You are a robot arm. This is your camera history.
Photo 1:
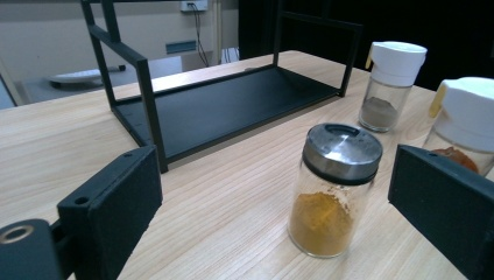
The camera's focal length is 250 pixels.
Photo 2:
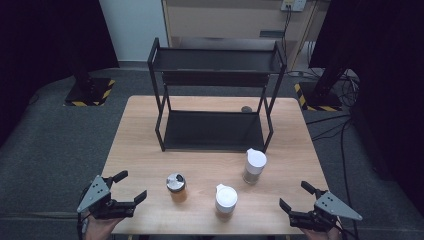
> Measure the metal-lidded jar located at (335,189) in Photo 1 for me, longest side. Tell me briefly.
The length of the metal-lidded jar located at (335,189) in Photo 1 is about 125 millimetres.
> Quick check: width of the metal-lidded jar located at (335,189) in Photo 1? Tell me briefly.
The real width of the metal-lidded jar located at (335,189) in Photo 1 is roughly 59 millimetres.
